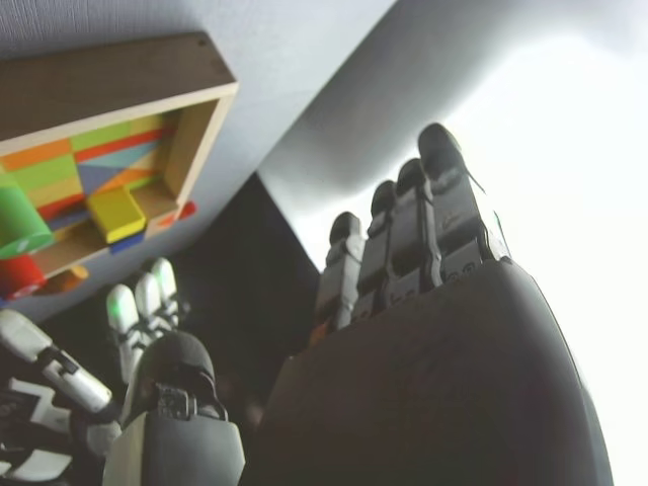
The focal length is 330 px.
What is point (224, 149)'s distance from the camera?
0.322 m

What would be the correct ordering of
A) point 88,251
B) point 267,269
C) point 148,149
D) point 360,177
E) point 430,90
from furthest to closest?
1. point 267,269
2. point 360,177
3. point 430,90
4. point 88,251
5. point 148,149

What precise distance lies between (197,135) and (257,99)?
0.079 meters

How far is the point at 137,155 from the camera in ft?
0.726

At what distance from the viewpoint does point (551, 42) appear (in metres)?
0.312

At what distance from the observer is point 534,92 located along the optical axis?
13.46 inches

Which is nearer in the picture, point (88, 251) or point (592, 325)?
point (88, 251)

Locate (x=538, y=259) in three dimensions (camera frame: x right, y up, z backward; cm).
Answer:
(24.4, -0.1, -42.5)

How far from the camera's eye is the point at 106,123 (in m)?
0.130

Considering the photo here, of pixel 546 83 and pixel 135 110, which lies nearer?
pixel 135 110

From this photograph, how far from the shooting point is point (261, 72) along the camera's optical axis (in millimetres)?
223

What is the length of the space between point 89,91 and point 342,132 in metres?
0.390

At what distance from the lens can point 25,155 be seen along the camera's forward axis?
156mm

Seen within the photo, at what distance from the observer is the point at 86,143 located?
177 mm

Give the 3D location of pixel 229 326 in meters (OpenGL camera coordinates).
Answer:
(-0.284, -0.165, -0.809)

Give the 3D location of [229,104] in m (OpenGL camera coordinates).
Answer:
(-0.061, 0.080, -0.174)

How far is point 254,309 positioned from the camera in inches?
32.54

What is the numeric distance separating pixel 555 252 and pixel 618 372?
0.637 feet

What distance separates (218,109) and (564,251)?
1.343 feet

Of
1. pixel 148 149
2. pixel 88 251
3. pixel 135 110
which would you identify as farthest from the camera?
pixel 88 251

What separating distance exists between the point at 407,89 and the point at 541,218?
0.225 m

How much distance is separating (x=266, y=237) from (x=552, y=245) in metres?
0.521

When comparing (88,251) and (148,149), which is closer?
(148,149)
